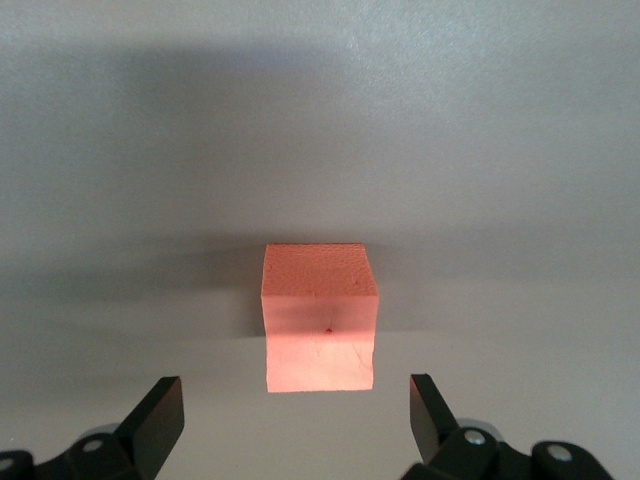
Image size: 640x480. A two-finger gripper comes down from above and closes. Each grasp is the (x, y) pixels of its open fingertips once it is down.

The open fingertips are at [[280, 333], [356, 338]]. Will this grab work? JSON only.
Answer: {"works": false, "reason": "too_narrow"}

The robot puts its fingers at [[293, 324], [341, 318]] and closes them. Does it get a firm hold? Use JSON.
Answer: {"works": false, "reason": "too_narrow"}

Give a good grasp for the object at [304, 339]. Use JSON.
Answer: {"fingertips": [[251, 314], [384, 312]]}

